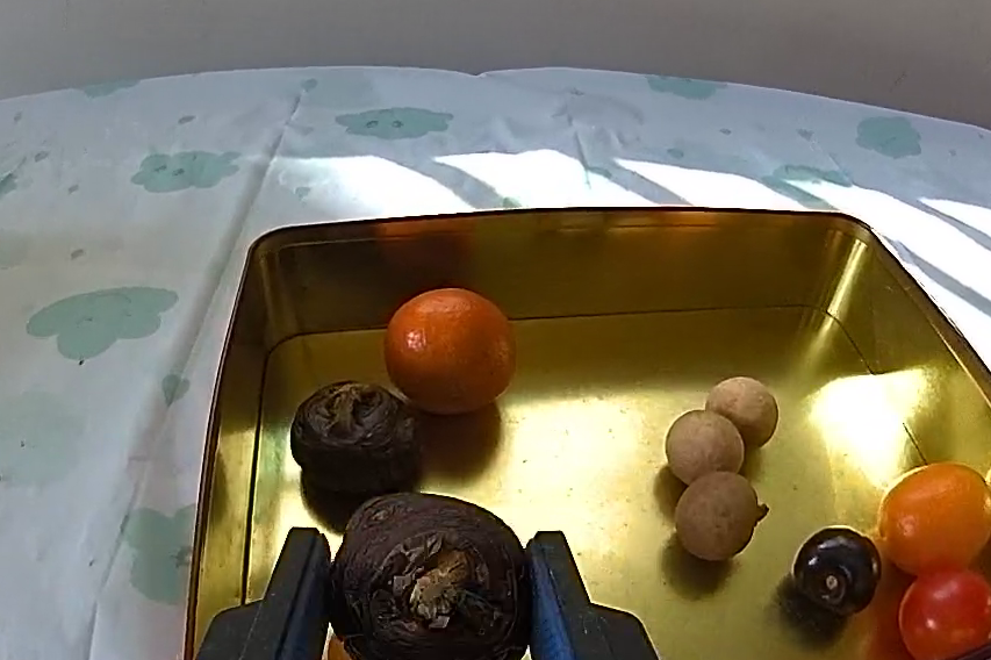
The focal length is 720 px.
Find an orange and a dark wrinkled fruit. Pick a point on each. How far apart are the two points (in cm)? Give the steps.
Orange: at (449, 349), depth ≈ 21.3 cm
Dark wrinkled fruit: at (429, 580), depth ≈ 10.4 cm
Offset in the image plane ≈ 3.7 cm
Depth offset = 21.3 - 10.4 = 10.9 cm
Total distance = sqrt(offset in the image plane^2 + depth offset^2) = sqrt(3.7^2 + 10.9^2) = 11.5 cm
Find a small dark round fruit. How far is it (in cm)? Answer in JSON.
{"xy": [835, 569], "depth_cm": 16.8}
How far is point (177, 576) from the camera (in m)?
0.194
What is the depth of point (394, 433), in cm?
20.7
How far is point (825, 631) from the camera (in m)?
0.174
